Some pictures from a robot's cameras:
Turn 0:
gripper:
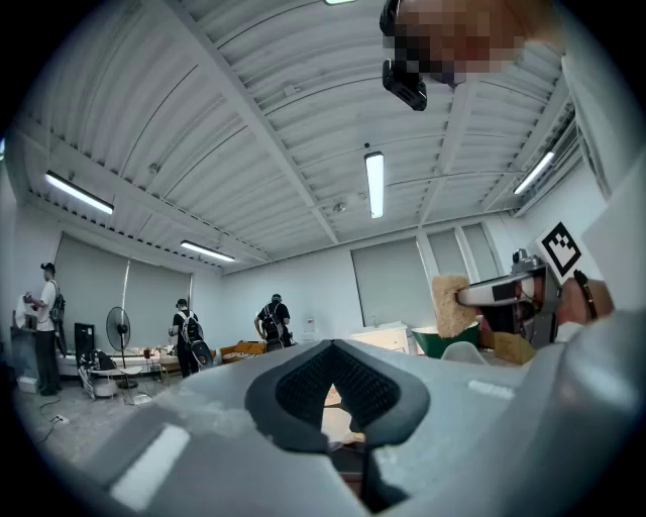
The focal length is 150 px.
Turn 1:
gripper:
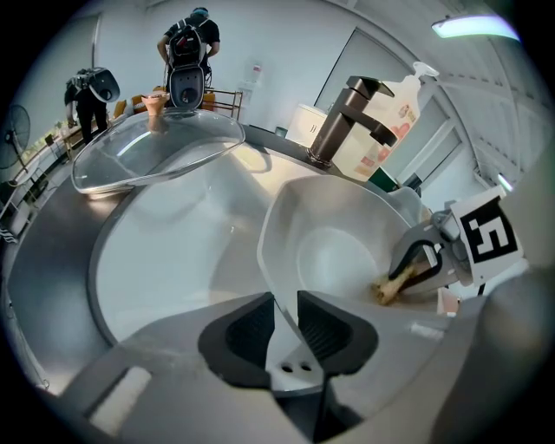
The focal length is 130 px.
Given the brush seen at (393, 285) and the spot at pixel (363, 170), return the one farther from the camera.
the spot at pixel (363, 170)
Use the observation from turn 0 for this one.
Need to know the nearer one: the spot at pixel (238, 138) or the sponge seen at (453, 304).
The sponge seen at (453, 304).
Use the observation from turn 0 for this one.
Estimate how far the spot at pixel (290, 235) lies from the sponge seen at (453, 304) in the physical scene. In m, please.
Roughly 3.04 m in a straight line.
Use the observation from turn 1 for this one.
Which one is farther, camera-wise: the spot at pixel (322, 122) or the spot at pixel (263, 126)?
The spot at pixel (263, 126) is further away.
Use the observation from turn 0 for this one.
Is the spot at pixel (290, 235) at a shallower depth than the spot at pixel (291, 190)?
No
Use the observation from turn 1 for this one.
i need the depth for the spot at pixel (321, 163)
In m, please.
Somewhere near 0.25 m.
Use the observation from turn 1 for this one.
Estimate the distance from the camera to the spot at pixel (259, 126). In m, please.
The camera is 2.06 m from the spot at pixel (259, 126).
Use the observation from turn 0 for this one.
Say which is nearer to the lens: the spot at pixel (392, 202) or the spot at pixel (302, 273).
It's the spot at pixel (392, 202).
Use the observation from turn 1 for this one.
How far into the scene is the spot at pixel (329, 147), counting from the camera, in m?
Estimated at 0.23 m.
